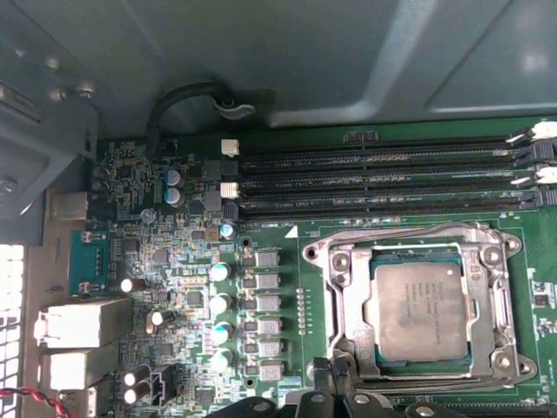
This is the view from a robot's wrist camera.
* **lens-to-point at x=251, y=88 distance:** 14 cm
* **the point at x=174, y=333-the point at x=513, y=38 closer to camera:** The point at x=513, y=38
* **depth reading for the point at x=292, y=268:** 17 cm
* **sensor-to-point at x=541, y=121 distance:** 17 cm
* **depth to the point at x=249, y=279:** 17 cm
* **camera depth of the point at x=393, y=91:** 15 cm
